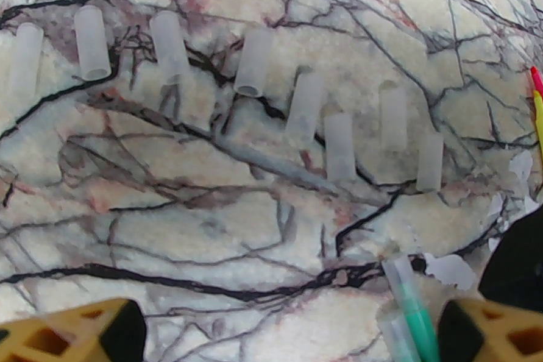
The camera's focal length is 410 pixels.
**Question:** Q: in the gripper's frame, how should the end effector translate to align with the capped pens at (417, 347)? Measure in inches. Answer in a sentence.
**Answer:** For the TCP to aim directly at the capped pens at (417, 347), the required in-plane correction is 3.1 inches right and 4.9 inches down.

**Question:** What distance along the pointing axis separates the jaws from the capped pens at (417, 347)? Measure in inches. Answer in a sentence.
**Answer:** The gripper's remaining advance to be level with the capped pens at (417, 347) is 2.2 inches.

